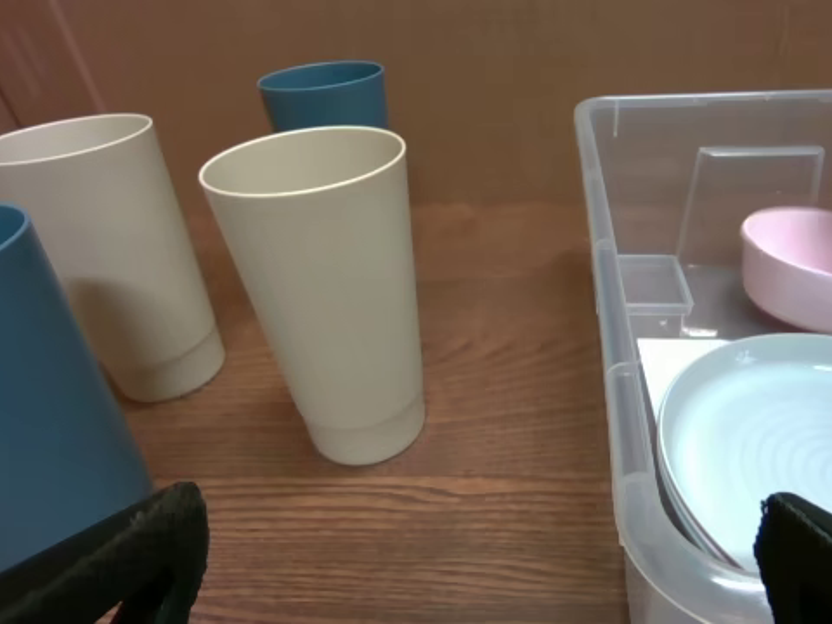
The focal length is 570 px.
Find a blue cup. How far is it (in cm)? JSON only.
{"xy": [325, 94], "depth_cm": 36.8}
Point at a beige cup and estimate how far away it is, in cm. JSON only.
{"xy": [344, 337], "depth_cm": 25.8}
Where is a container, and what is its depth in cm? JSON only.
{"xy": [695, 158], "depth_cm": 42.3}
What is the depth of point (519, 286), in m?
0.463
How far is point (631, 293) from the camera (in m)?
0.437
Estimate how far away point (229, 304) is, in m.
0.469
